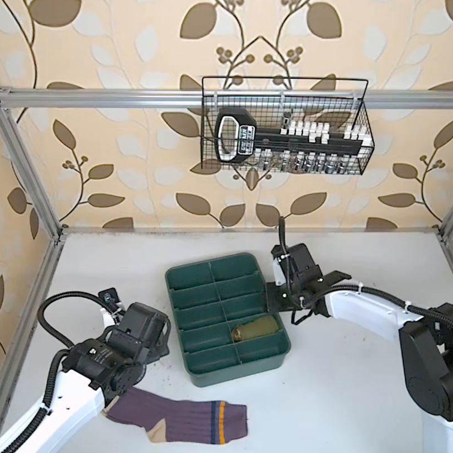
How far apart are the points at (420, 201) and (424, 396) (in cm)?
79.9
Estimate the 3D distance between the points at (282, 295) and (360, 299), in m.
0.213
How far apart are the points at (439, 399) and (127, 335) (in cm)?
42.7
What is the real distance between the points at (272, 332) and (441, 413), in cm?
45.4
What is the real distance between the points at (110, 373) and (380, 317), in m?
0.383
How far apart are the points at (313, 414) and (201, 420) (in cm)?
23.8
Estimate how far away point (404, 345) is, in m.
0.534
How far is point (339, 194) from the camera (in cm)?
116.6
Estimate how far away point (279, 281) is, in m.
0.813
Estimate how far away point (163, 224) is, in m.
1.244
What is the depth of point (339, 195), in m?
1.171
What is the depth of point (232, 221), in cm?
124.4
